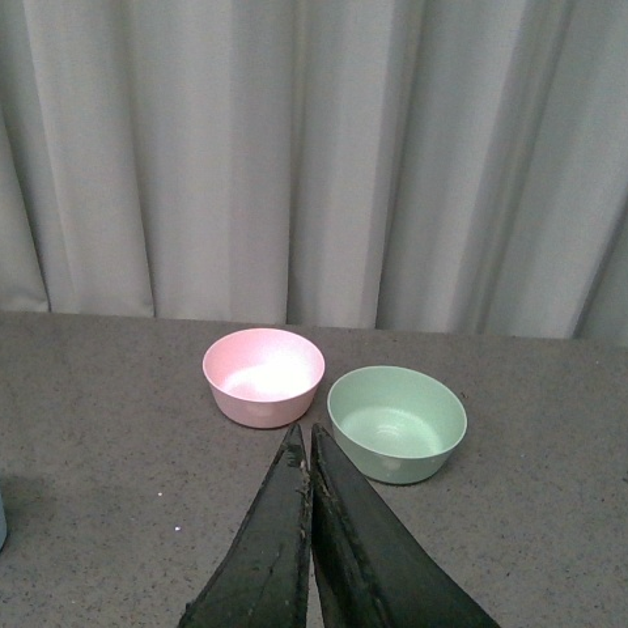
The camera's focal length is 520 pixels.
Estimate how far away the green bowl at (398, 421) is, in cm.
47.6
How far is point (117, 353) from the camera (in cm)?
60.8
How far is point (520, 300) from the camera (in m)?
0.65
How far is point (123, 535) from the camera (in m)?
0.40
